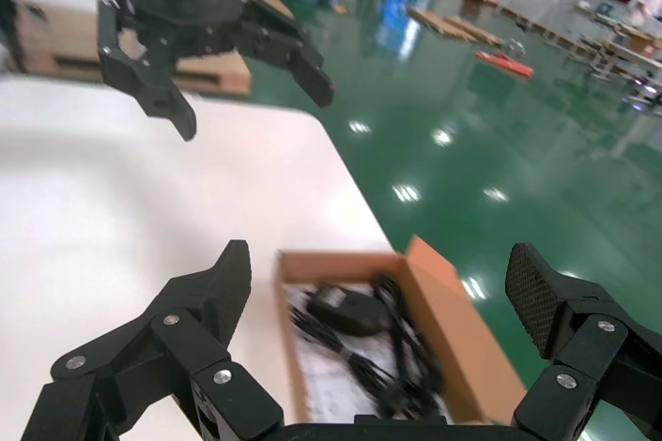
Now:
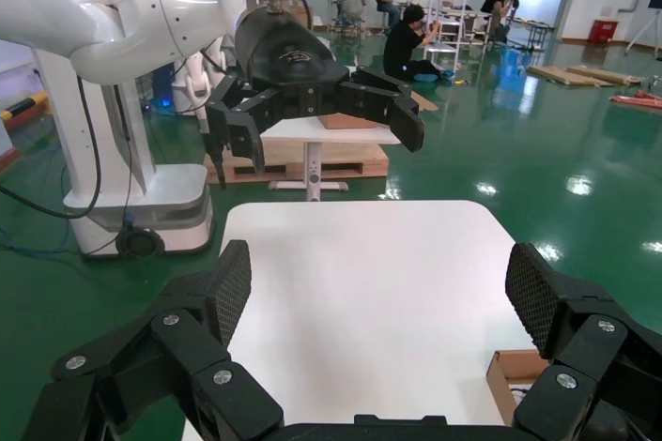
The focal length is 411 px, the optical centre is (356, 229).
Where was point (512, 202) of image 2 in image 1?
[381, 143]
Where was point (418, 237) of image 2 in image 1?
[243, 145]
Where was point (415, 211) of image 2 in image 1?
[247, 118]
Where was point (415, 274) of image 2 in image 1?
[230, 181]
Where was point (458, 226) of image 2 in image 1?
[290, 139]
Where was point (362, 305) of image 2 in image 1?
[159, 208]
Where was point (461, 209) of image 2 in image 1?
[297, 123]
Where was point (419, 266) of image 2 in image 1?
[236, 174]
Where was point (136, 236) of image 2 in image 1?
out of view
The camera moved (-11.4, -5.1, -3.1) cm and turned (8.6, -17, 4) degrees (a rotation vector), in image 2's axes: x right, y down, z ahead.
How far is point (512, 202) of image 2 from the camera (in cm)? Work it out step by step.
Match in image 1: (381, 143)
Lens distortion: small
Without the rotation = (381, 143) rotated by (-8.6, 17, -4) degrees = (503, 197)
Parallax in x = 503 - 512 = -9 px, too small to triangulate
Depth by eye ≈ 285.2 cm
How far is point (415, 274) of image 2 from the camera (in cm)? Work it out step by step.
Match in image 1: (230, 181)
Lens distortion: small
Without the rotation = (230, 181) rotated by (-8.6, 17, -4) degrees = (355, 248)
Parallax in x = 355 - 415 = -60 px
Pixels from centre = 355 - 356 = -1 px
Depth = (focal length × move right - pixels from centre × move ahead) / parallax = (411 × (-11.4) - (-1) × (-3.1)) / (-60) = (-4685.4 - 3.1) / (-60) = -4688.5 / (-60) = 78.1 cm
